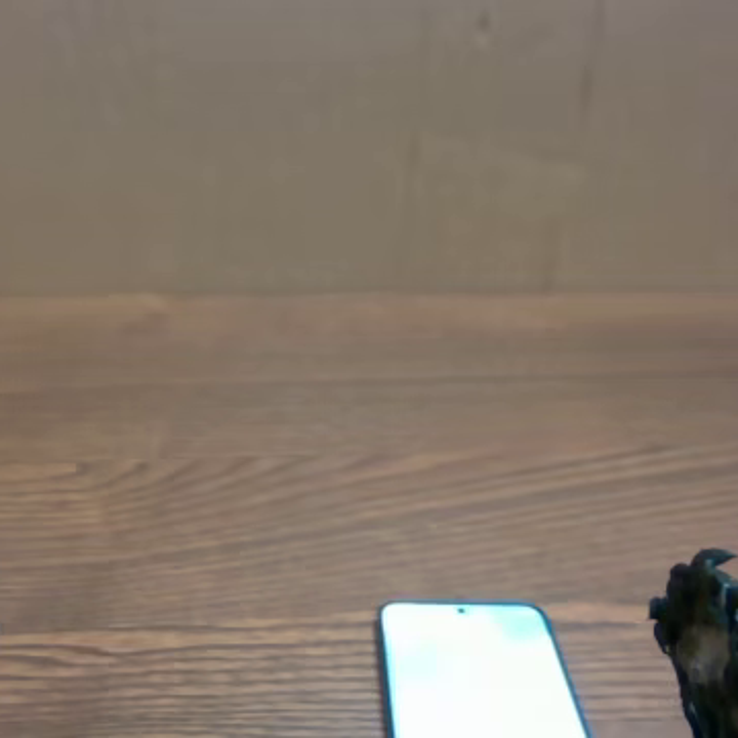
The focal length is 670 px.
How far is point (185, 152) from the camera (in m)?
0.56
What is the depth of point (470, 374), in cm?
49.6
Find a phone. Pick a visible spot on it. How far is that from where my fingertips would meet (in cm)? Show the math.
Where the fingertips would meet: at (300, 606), depth ≈ 9.5 cm
Phone: at (476, 679), depth ≈ 27.0 cm
Forward = object depth - fingertip depth = 27.0 - 9.5 = 17.5 cm
Right of the fingertips ≈ 7.0 cm
Down from the fingertips ≈ 9.2 cm
Total distance = √(forward² + right² + down²) = √(17.5² + 7.0² + 9.2²) = 21.0 cm
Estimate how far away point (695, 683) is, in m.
0.09
